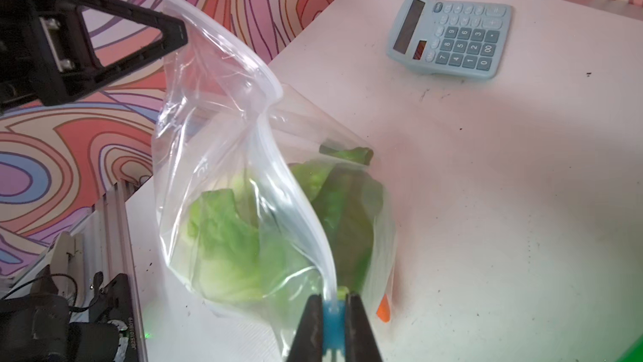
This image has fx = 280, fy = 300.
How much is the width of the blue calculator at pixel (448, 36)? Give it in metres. Approximately 0.149 metres.
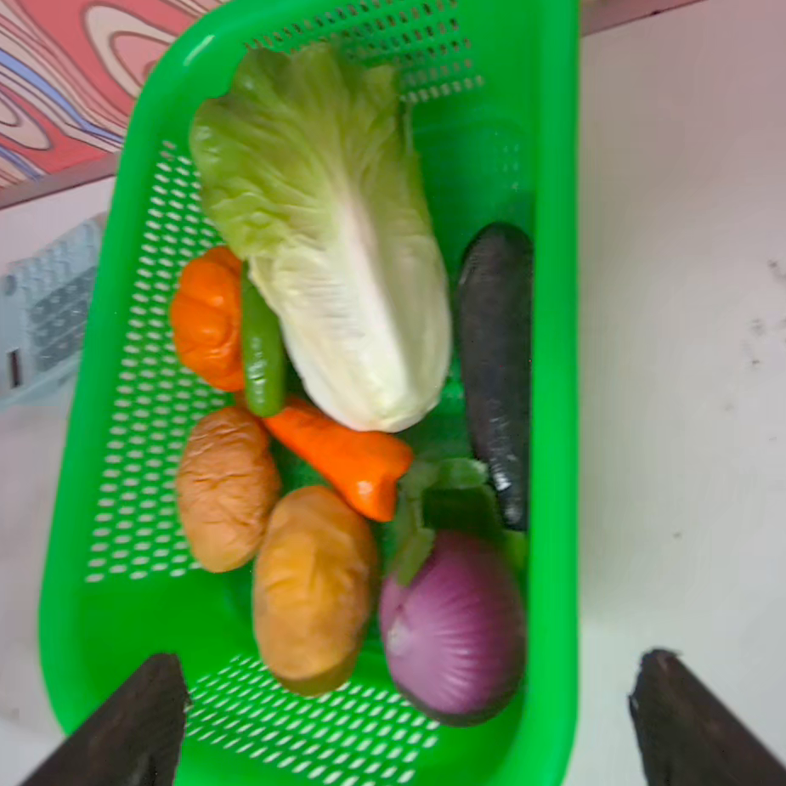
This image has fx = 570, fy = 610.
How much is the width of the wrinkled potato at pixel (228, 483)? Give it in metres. Approximately 0.056 metres.
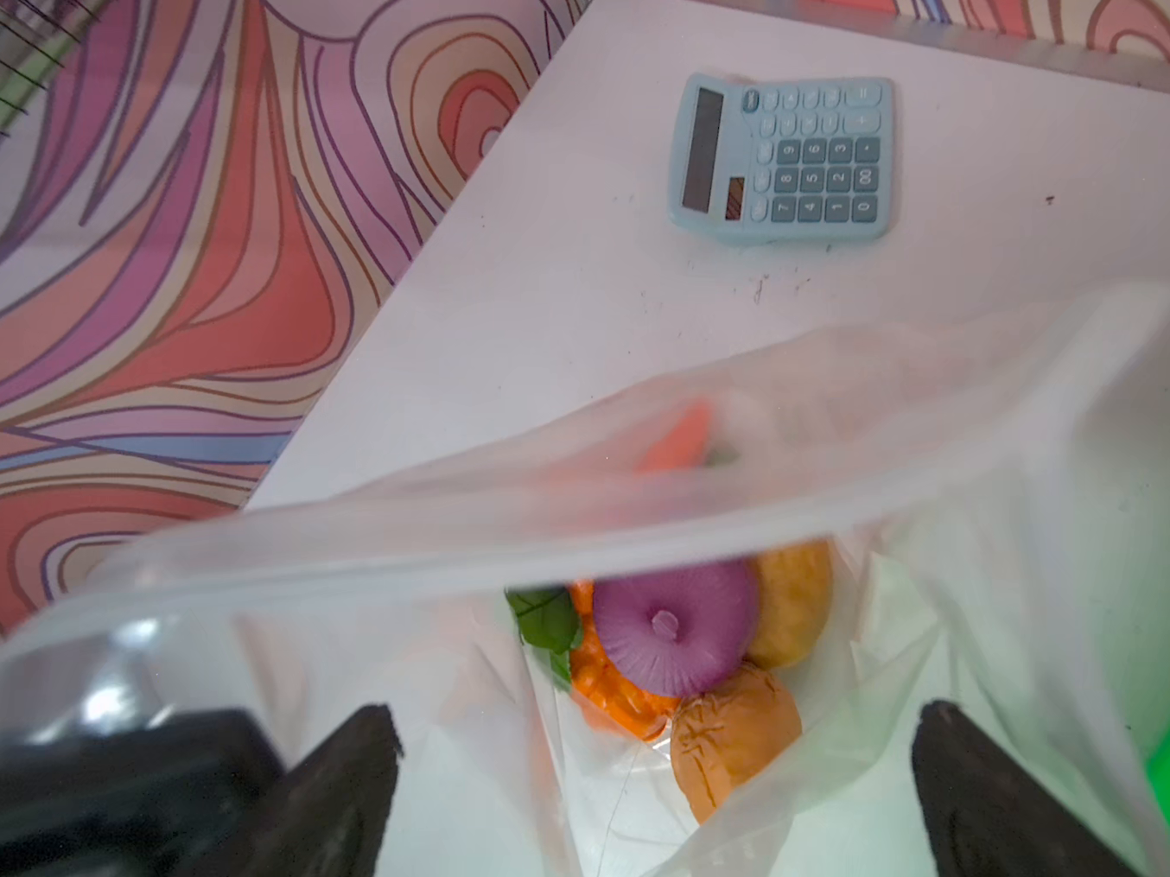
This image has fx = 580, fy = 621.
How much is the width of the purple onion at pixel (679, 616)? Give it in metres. Approximately 0.068 metres.
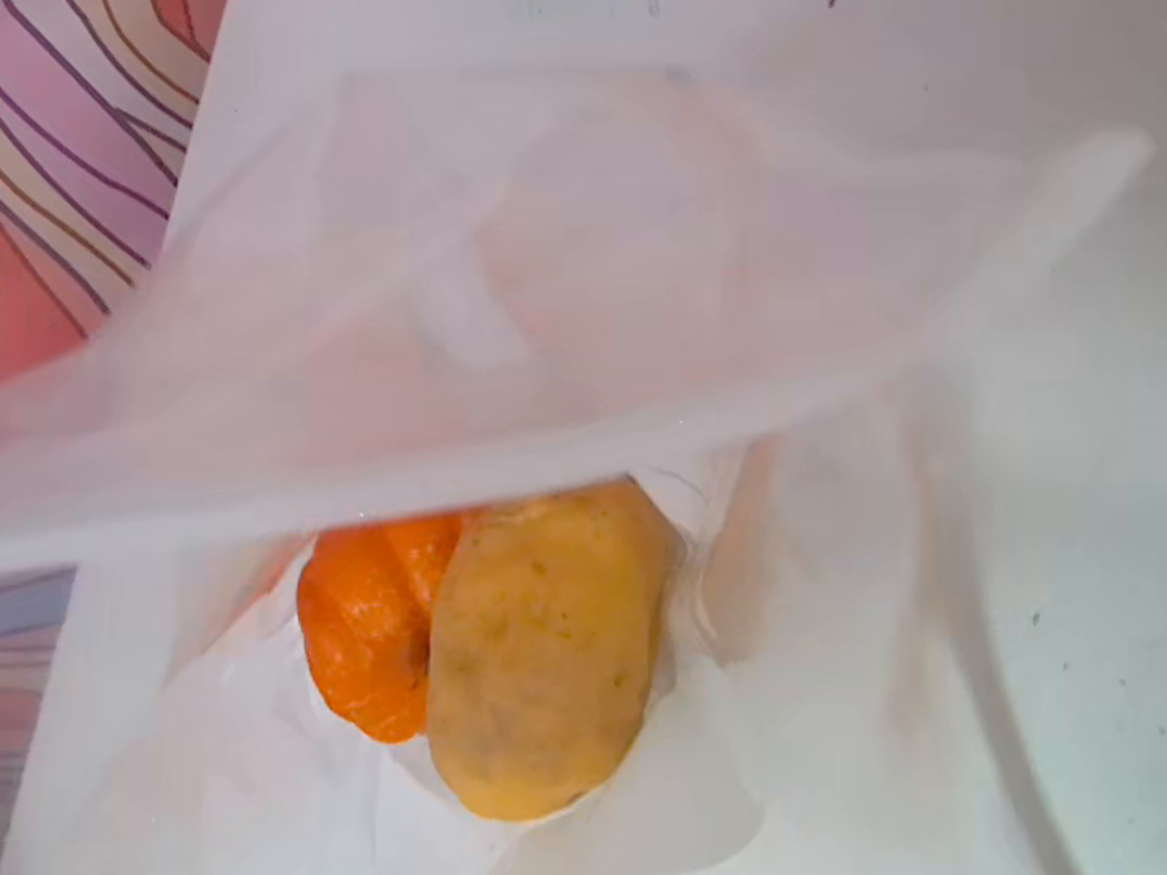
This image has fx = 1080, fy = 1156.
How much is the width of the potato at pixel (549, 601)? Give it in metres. Approximately 0.059 metres.
